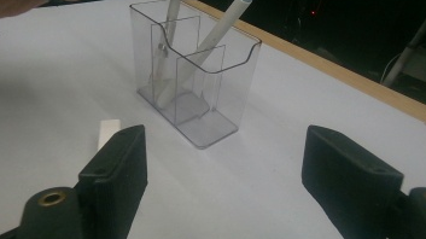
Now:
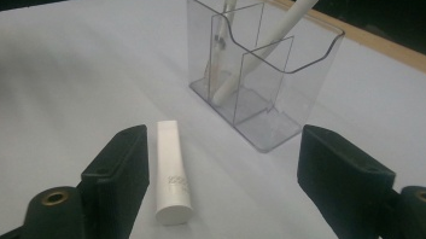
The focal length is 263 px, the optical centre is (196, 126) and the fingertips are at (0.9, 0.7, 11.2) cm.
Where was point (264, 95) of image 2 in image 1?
[202, 98]
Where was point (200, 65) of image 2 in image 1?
[146, 72]
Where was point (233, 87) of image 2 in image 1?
[174, 91]
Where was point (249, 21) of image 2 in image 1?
[188, 31]
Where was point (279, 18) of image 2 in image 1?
[213, 29]
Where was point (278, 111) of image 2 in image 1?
[215, 112]
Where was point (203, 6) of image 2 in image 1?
[144, 17]
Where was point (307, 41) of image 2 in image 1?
[235, 49]
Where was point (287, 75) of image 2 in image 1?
[212, 75]
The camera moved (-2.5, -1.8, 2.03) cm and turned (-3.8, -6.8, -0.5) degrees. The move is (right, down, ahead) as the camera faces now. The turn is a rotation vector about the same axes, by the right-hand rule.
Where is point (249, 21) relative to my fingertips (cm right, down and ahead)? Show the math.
Same point in image 1: (188, 31)
Lens distortion: small
Corrected for the turn = (188, 31) rotated by (3.8, 6.8, 0.5) degrees = (220, 10)
Parallax in x = 220 - 249 = -29 px
Pixels from centre = 220 - 196 = 24 px
Depth = (focal length · move right - pixels from centre · move ahead) / parallax = (263 · (-2.5) - 24 · 2.03) / (-29) = (-657.5 - 48.72) / (-29) = -706.22 / (-29) = 24.4 cm
Right of the camera = (x - centre x) · depth / focal length = (249 - 196) · 24.4 / 263 = 4.9 cm
Down from the camera = (y - centre y) · depth / focal length = (21 - 126) · 24.4 / 263 = -9.7 cm
From the fingertips = (right, down, depth) - fingertips = (4.9, -9.7, 24.4) - (0.9, 0.7, 11.2) = (4.0, -10.4, 13.2) cm
Would closing now pinch that exact spot? no
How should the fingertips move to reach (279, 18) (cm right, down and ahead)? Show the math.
Same point in image 1: (213, 29)
Lens distortion: small
Corrected for the turn = (213, 29) rotated by (3.8, 6.8, 0.5) degrees = (247, 7)
Parallax in x = 247 - 279 = -32 px
Pixels from centre = 247 - 196 = 51 px
Depth = (focal length · move right - pixels from centre · move ahead) / parallax = (263 · (-2.5) - 51 · 2.03) / (-32) = (-657.5 - 103.53) / (-32) = -761.03 / (-32) = 23.8 cm
Right of the camera = (x - centre x) · depth / focal length = (279 - 196) · 23.8 / 263 = 7.5 cm
Down from the camera = (y - centre y) · depth / focal length = (18 - 126) · 23.8 / 263 = -9.8 cm
From the fingertips = (right, down, depth) - fingertips = (7.5, -9.8, 23.8) - (0.9, 0.7, 11.2) = (6.6, -10.5, 12.6) cm
Would closing now pinch that exact spot? no
